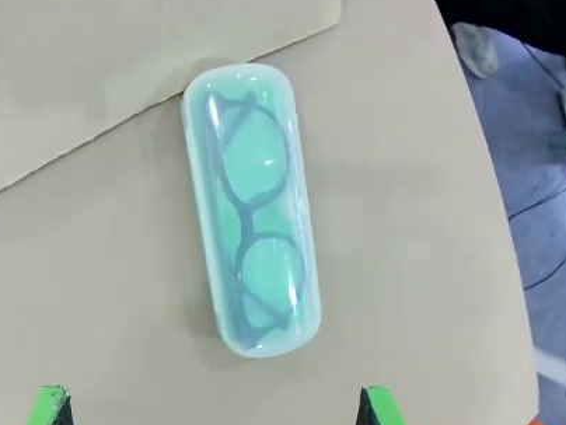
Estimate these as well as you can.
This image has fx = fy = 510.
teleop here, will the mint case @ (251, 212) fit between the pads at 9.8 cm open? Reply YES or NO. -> YES
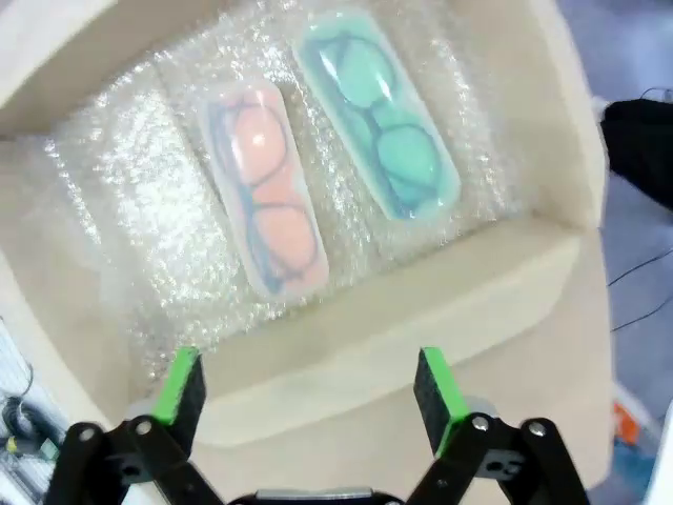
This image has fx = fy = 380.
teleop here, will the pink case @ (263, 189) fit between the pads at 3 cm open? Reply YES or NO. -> NO
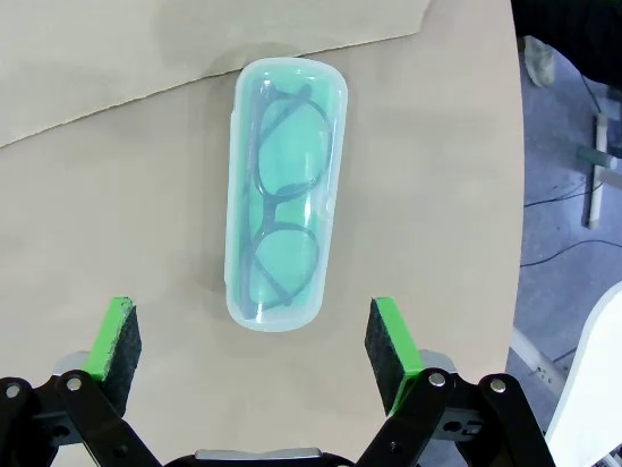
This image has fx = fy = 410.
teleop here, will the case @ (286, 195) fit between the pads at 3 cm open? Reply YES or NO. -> NO
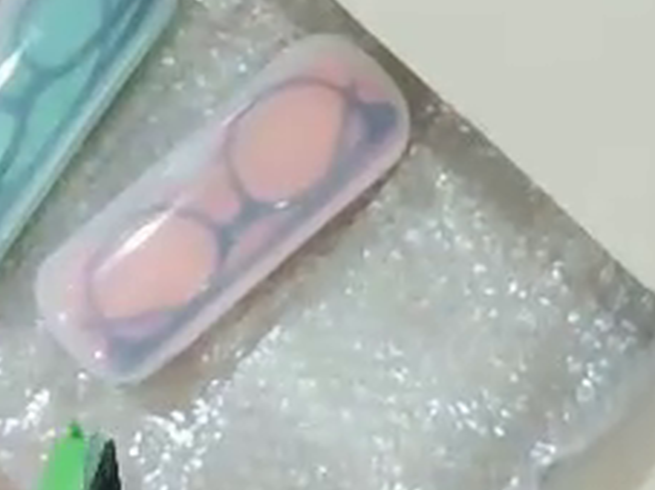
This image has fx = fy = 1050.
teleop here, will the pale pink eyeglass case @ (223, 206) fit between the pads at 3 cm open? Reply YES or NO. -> NO
